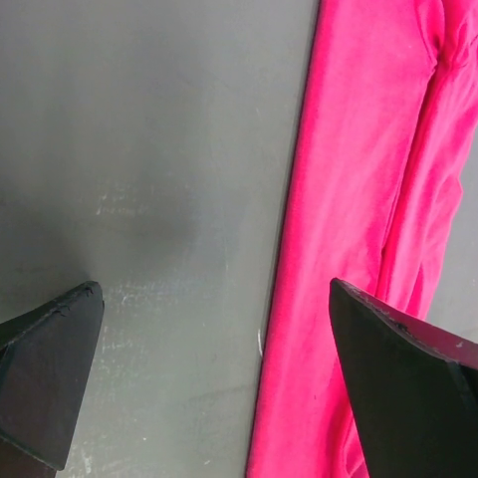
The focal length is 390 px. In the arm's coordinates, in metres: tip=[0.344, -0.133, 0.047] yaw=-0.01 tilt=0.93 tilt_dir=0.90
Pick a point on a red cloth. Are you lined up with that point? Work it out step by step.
Red cloth: at (403, 69)
Where the gripper would land, going straight down: (168, 272)
Error right in the picture ≈ 0.164 m
Error up in the picture ≈ 0.106 m
Picture right, in the arm's axes = (cos(yaw), sin(yaw)) = (cos(-0.01), sin(-0.01)) = (1.000, -0.010)
Picture up, in the arm's axes = (-sin(yaw), cos(yaw)) = (0.010, 1.000)
Move = error right * picture right + error up * picture up = 0.164 * (1.000, -0.010) + 0.106 * (0.010, 1.000) = (0.165, 0.104) m
Goal = tip + move = (0.344, -0.133) + (0.165, 0.104) = (0.509, -0.029) m
Length of the move = sqrt(0.165^2 + 0.104^2) = 0.195 m
Lined up (within 0.02 m)? 0.195 >= 0.02, so no
